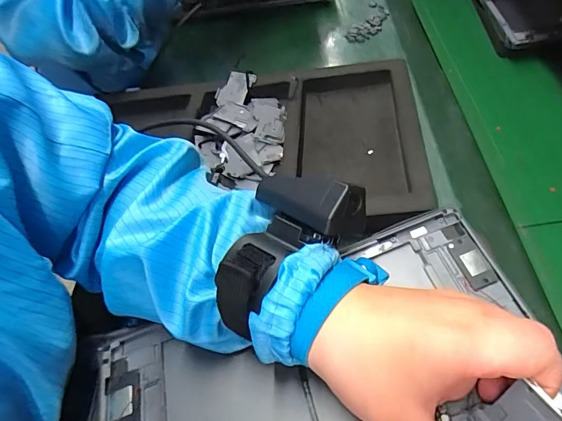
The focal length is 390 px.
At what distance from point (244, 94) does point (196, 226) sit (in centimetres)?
26.6

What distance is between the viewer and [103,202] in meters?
0.279

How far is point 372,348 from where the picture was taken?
0.578ft

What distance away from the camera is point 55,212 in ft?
0.877

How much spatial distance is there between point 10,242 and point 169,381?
0.387 ft

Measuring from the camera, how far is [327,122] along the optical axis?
428 mm

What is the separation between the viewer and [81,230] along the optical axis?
278 millimetres

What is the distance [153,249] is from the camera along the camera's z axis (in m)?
0.228

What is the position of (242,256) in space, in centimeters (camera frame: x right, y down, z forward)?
(-1.8, 2.4, 22.0)

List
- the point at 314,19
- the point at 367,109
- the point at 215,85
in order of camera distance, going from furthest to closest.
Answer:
the point at 314,19 → the point at 215,85 → the point at 367,109

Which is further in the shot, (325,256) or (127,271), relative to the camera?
(127,271)

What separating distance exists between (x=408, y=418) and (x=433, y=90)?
0.361 m

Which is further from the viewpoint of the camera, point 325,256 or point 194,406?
point 194,406

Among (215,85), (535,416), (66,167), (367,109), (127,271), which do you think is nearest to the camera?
(535,416)

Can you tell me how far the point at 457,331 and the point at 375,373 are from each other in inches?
1.60

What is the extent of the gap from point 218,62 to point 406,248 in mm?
503

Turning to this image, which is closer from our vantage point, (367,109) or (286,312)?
(286,312)

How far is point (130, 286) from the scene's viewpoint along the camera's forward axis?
24.6 cm

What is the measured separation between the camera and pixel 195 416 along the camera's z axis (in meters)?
0.248

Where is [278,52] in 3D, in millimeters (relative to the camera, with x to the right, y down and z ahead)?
(1, -252, 622)

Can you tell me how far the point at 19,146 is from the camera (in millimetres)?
248

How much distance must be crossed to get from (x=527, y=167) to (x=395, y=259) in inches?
7.38

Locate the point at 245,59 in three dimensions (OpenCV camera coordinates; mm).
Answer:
(-50, -240, 631)
